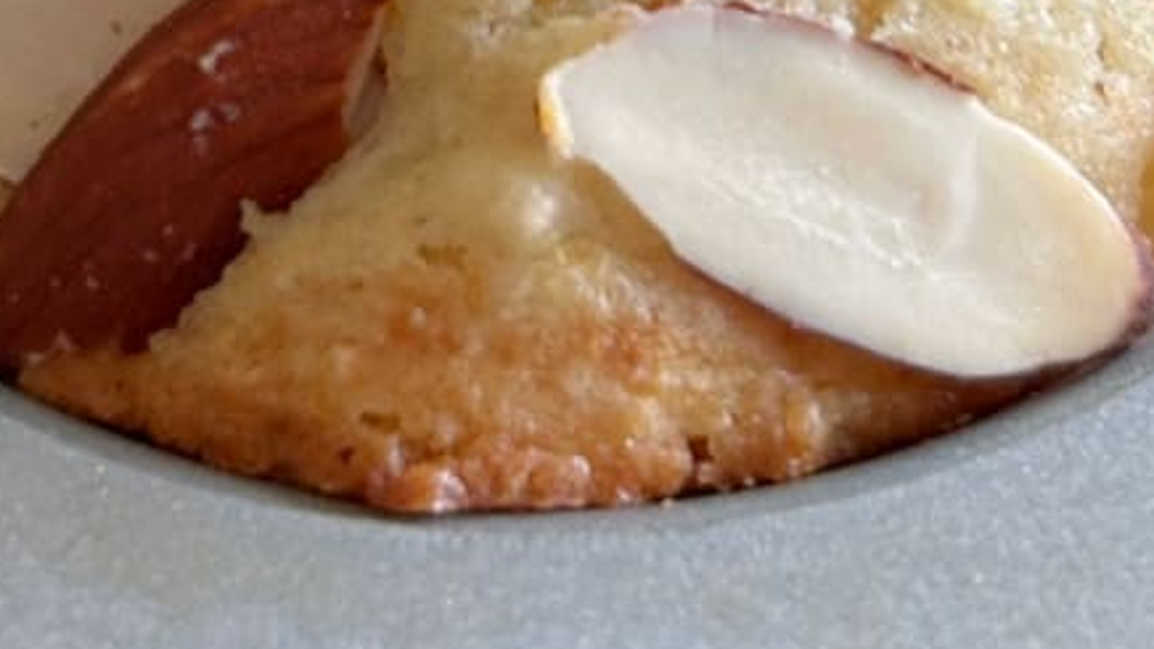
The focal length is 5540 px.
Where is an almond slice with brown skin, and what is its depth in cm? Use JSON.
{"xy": [850, 192], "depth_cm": 19.3}
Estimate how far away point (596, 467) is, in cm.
19.0
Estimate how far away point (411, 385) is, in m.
0.19
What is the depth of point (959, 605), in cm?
18.5
